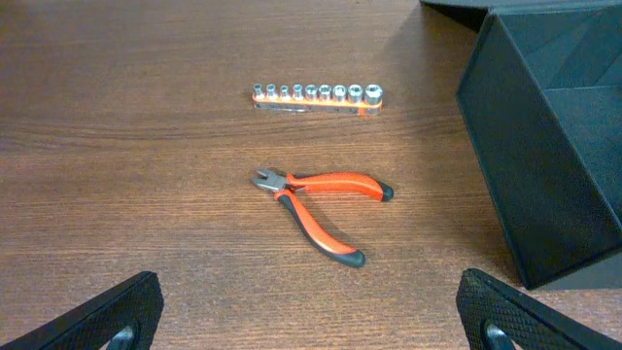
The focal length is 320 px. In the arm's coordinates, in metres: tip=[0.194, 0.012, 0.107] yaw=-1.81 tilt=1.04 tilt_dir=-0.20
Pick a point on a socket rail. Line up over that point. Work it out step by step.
Socket rail: at (337, 98)
Going straight down, the gripper lands at: (322, 336)
Gap right in the picture ~ 0.015 m
Gap up in the picture ~ 0.191 m
Picture right, in the arm's axes = (cos(yaw), sin(yaw)) = (cos(-1.81), sin(-1.81)) = (-0.237, -0.972)
Picture up, in the arm's axes = (-sin(yaw), cos(yaw)) = (0.972, -0.237)
Move = gap right * picture right + gap up * picture up = 0.015 * (-0.237, -0.972) + 0.191 * (0.972, -0.237) = (0.182, -0.060) m
New position = tip + move = (0.194, 0.012) + (0.182, -0.060) = (0.376, -0.048) m
Distance to move = sqrt(0.182**2 + (-0.060)**2) = 0.192 m
Already lined up (within 0.02 m)? 0.192 >= 0.02, so no
